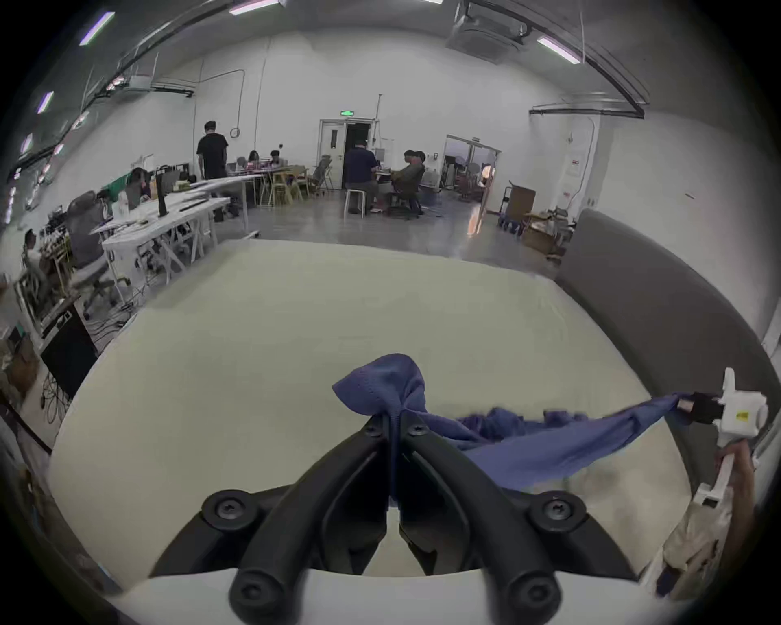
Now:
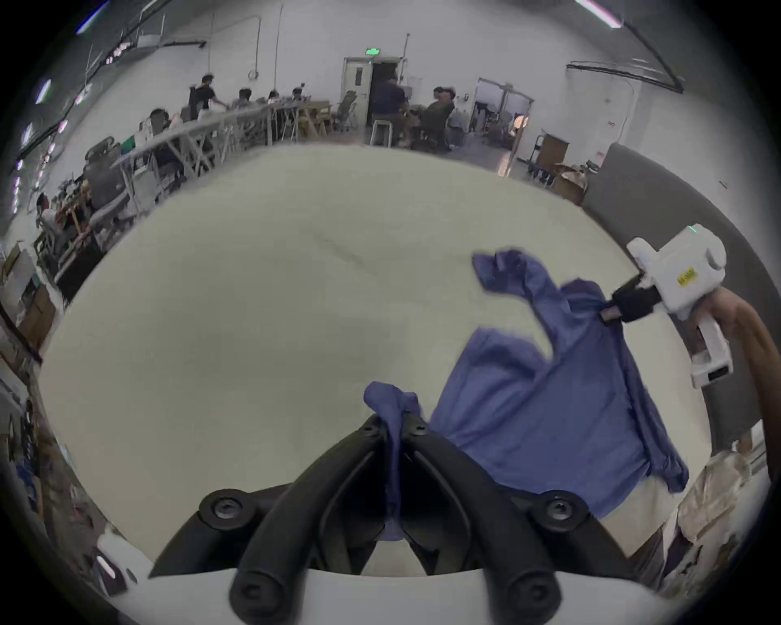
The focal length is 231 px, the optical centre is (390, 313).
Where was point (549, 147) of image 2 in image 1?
[517, 198]
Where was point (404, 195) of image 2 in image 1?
[369, 337]
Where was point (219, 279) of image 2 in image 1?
[209, 458]
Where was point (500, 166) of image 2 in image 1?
[471, 221]
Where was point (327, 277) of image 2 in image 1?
[302, 468]
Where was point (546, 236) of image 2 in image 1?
[513, 354]
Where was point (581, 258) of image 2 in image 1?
[548, 368]
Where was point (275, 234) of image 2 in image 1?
[250, 406]
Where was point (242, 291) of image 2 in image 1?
[233, 477]
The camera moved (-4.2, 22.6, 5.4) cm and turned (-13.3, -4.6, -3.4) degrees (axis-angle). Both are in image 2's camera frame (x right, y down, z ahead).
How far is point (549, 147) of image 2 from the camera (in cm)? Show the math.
Match in image 1: (517, 198)
Lens distortion: too large to triangulate
Depth ~ 333.2 cm
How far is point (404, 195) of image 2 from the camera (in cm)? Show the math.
Match in image 1: (369, 337)
Lens distortion: too large to triangulate
Depth ~ 55.8 cm
